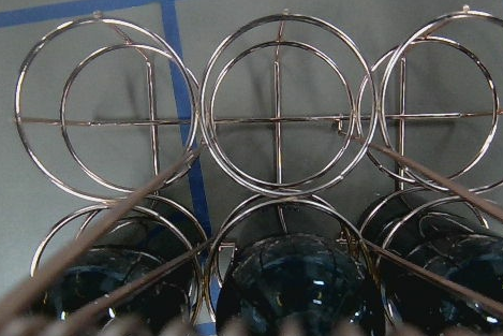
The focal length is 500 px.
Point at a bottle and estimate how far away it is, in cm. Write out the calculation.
Location: (286, 277)
Edge pixels: (217, 300), (381, 307)
Apparent span = sqrt((381 - 217)^2 + (307 - 300)^2) = 164 px
Physical span: about 6.6 cm
Distance = focal length * physical span / apparent span = 500 * 6.6 / 164 = 20.1 cm
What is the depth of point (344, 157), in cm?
35.2
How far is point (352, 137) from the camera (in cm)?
33.0
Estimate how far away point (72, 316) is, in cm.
18.3
